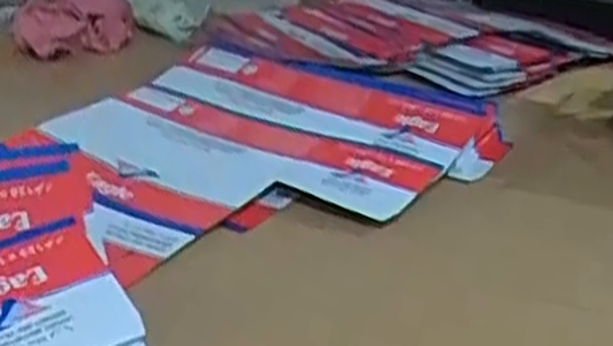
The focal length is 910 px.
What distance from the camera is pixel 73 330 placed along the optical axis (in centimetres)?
50.4

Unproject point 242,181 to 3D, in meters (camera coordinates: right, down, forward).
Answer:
(-0.057, 0.007, 0.808)

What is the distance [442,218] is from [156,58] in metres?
0.46

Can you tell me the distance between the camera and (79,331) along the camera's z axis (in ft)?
1.65

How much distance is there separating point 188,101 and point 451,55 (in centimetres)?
31.1

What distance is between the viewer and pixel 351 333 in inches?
32.39

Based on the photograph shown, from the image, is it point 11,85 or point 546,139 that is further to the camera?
point 11,85

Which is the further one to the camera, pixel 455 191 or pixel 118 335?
pixel 455 191

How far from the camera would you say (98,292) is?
1.717 feet

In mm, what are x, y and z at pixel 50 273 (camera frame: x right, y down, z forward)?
(-147, 58, 527)

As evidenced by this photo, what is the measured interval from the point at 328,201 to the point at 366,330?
15.3 cm

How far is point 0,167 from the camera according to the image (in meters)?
0.59

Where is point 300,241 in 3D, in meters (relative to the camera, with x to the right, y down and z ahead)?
(-0.005, 0.057, 0.760)

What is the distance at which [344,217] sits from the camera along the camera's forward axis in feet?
2.37

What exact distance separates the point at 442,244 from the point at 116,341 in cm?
32.3

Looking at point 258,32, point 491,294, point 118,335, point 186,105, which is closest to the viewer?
point 118,335

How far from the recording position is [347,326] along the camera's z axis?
81.9cm

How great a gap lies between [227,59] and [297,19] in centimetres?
19.1

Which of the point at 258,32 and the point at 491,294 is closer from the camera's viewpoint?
the point at 491,294

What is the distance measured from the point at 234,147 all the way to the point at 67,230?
10.78 inches

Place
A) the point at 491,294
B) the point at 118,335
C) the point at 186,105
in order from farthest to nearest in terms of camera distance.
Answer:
the point at 186,105
the point at 491,294
the point at 118,335

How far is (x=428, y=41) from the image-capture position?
3.383 ft

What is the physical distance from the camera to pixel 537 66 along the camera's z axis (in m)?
1.00
